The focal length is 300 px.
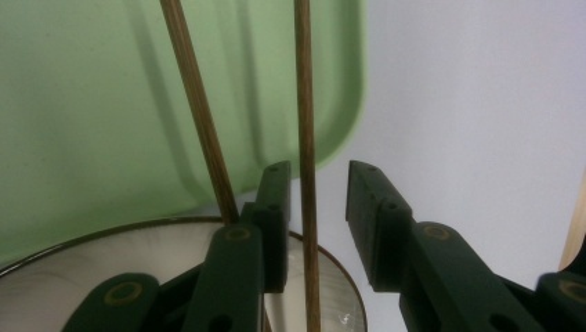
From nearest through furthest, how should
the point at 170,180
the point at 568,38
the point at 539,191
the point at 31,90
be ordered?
the point at 31,90
the point at 170,180
the point at 568,38
the point at 539,191

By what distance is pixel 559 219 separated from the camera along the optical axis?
0.252m

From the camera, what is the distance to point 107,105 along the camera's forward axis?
0.094m

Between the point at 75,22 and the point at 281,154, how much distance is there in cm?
7.7

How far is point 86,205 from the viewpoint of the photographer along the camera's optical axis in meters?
0.096

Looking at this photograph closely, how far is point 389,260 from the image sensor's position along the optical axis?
0.234 ft

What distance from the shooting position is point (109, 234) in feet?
0.300

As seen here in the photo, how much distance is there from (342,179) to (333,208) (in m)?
0.015

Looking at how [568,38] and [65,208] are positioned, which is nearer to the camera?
[65,208]

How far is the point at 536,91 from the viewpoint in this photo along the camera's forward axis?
0.188 metres

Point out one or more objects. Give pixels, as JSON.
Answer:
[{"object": "white bowl", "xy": [138, 255]}]

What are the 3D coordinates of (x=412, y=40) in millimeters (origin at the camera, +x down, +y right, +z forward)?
(-58, 56, 139)

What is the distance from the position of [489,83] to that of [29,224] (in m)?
0.218

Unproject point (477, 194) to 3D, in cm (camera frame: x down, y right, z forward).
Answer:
(1.9, 12.2, 19.7)

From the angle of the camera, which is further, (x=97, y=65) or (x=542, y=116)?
(x=542, y=116)

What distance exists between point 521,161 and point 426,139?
0.095 metres

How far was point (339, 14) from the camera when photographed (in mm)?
121

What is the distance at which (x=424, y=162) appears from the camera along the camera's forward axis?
16.8 centimetres
